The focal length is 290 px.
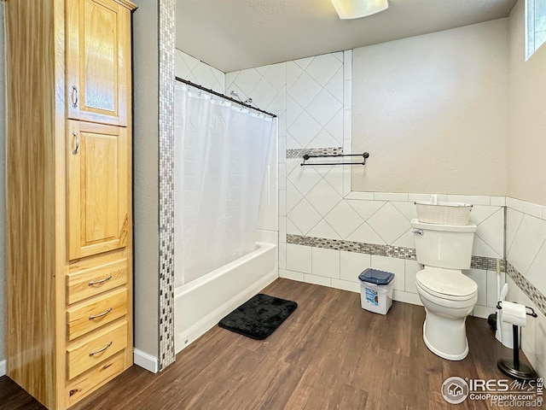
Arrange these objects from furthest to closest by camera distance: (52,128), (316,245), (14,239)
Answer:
(316,245)
(14,239)
(52,128)

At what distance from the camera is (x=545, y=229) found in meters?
1.55

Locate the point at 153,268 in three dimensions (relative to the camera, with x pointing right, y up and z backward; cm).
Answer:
(-68, -36, -166)

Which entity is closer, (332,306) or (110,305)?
(110,305)

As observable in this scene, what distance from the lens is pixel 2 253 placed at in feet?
5.36

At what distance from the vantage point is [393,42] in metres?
2.59

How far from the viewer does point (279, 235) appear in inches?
128

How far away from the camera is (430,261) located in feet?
7.31

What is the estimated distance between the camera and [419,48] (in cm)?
249

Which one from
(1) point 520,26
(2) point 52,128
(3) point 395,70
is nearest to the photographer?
(2) point 52,128

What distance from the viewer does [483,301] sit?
92.9 inches

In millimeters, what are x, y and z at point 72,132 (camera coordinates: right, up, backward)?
(-946, 341, -1378)

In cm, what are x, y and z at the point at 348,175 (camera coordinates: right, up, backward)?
(74, 29, -285)

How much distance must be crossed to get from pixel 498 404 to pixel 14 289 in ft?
8.61

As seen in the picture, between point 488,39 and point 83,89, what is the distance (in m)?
2.82

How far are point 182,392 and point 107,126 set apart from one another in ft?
4.75

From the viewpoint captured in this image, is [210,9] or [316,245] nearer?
[210,9]

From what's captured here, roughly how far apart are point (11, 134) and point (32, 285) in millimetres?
819

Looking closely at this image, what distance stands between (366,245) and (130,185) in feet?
6.95

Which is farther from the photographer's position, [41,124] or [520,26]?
[520,26]

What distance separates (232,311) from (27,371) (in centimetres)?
129

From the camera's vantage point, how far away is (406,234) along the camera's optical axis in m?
2.62

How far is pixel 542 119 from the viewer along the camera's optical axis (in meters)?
1.64
